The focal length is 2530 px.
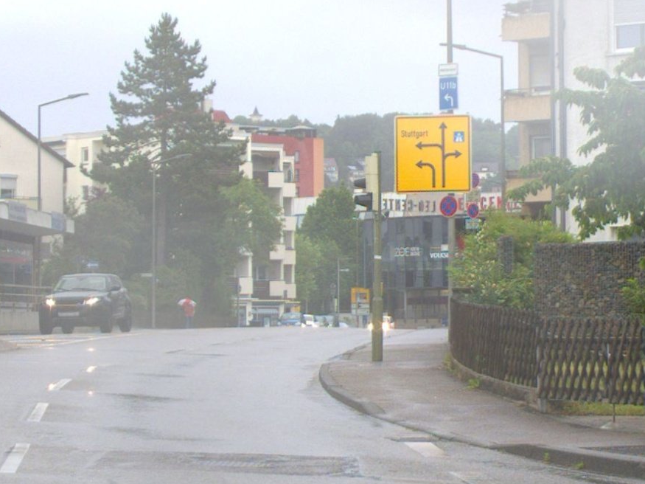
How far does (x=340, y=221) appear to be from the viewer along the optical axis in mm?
48676

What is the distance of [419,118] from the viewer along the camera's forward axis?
48.9 metres

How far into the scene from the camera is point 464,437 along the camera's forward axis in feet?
75.3

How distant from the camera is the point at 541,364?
2643 cm

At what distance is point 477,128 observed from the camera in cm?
4857

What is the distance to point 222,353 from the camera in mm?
48648

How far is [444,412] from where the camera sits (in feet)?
82.0

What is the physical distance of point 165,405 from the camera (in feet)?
85.6
